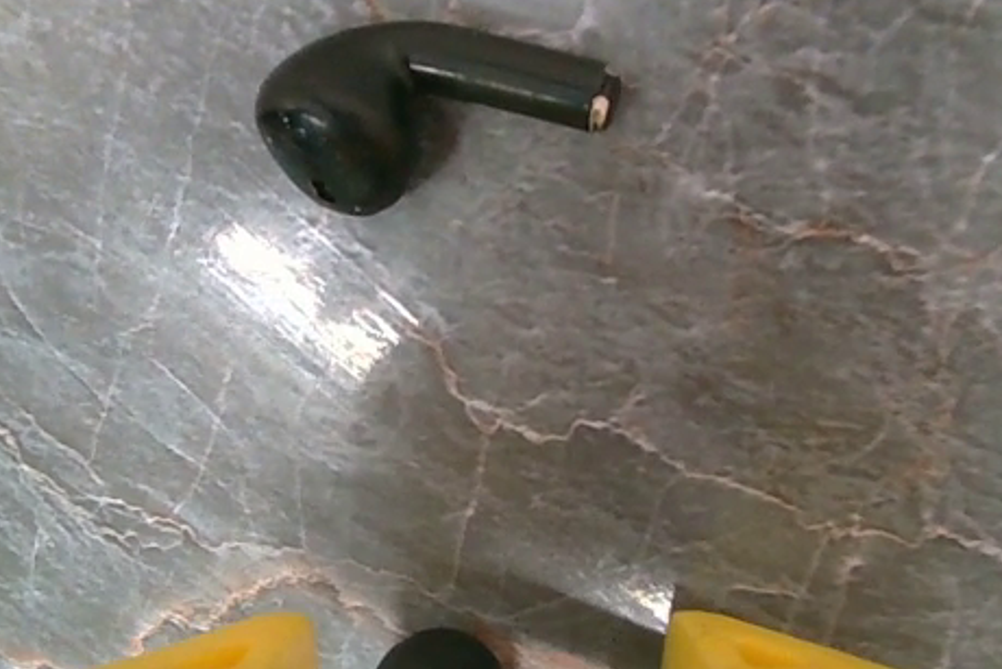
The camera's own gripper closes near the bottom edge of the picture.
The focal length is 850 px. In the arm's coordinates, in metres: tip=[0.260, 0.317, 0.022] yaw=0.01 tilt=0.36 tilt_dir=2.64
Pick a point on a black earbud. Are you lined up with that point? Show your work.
Black earbud: pixel (336, 107)
Going straight down, the gripper lands at: (505, 623)
Offset right in the picture ~ -0.012 m
Offset up in the picture ~ 0.057 m
Picture right, in the arm's axes = (cos(yaw), sin(yaw)) = (cos(0.01), sin(0.01)) = (1.000, 0.010)
Picture up, in the arm's axes = (-sin(yaw), cos(yaw)) = (-0.010, 1.000)
Move = offset right * picture right + offset up * picture up = -0.012 * (1.000, 0.010) + 0.057 * (-0.010, 1.000) = (-0.013, 0.057) m
Target = tip + move = (0.260, 0.317) + (-0.013, 0.057) = (0.247, 0.374) m
Distance to move = sqrt((-0.013)**2 + 0.057**2) = 0.058 m
Lined up (within 0.02 m)? 0.058 >= 0.02, so no
